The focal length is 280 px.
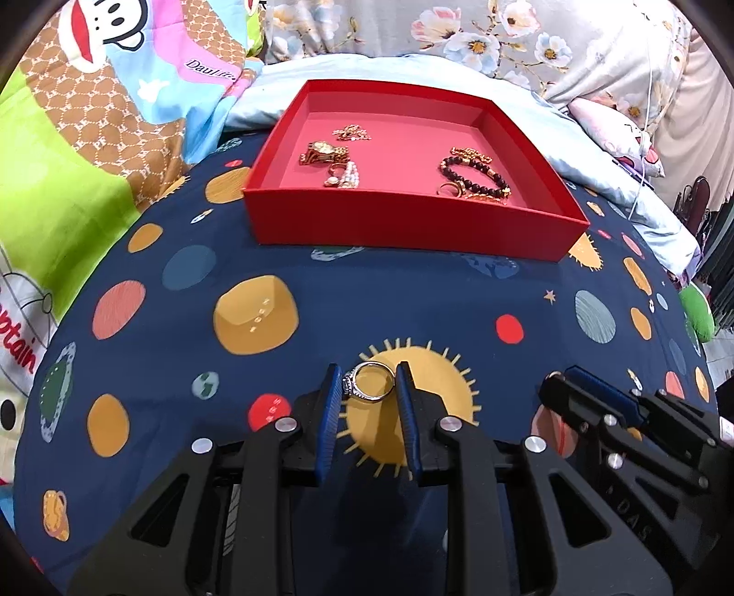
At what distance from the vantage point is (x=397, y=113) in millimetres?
305

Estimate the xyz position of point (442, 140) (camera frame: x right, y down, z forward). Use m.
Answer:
(0.087, -0.181, 0.281)

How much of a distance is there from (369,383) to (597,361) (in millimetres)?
158

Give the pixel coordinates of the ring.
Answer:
(370, 388)

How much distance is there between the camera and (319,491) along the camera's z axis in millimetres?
94

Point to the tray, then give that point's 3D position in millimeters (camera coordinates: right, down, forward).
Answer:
[413, 224], at (28, -45, 165)

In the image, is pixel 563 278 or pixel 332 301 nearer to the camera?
pixel 332 301

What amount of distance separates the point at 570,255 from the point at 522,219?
101 mm

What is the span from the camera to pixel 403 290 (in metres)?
0.16

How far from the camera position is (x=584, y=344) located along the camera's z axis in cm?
14.9

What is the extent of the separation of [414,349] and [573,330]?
0.389 feet

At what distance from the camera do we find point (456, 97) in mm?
281

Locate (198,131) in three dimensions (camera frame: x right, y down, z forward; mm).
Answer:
(-219, -215, 270)

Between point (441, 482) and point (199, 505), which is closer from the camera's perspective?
point (199, 505)

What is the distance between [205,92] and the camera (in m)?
0.28

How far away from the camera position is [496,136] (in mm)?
278

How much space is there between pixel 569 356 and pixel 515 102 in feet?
3.17

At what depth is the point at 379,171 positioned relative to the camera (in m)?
0.23

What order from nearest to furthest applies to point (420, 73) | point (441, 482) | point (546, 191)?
point (441, 482), point (546, 191), point (420, 73)
